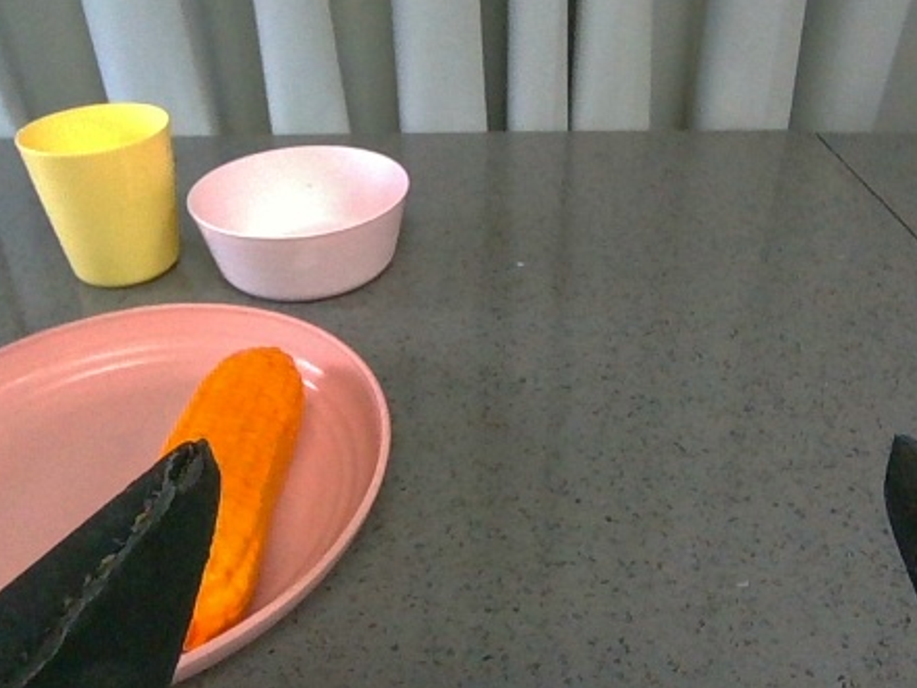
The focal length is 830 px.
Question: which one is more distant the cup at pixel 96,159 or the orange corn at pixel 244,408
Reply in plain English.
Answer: Comparing the cup at pixel 96,159 with the orange corn at pixel 244,408, the object at greater depth is the cup.

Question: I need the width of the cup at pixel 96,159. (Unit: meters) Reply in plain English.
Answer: The width across the cup at pixel 96,159 works out to 0.07 m.

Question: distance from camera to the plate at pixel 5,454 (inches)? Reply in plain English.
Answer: In camera coordinates, the plate at pixel 5,454 has a depth of 13 in.

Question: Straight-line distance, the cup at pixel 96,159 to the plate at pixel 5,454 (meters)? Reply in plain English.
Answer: The segment joining the cup at pixel 96,159 and the plate at pixel 5,454 has a length of 0.15 m.

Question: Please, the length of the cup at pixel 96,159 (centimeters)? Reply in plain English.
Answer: The span of the cup at pixel 96,159 along its longest direction is 10 cm.

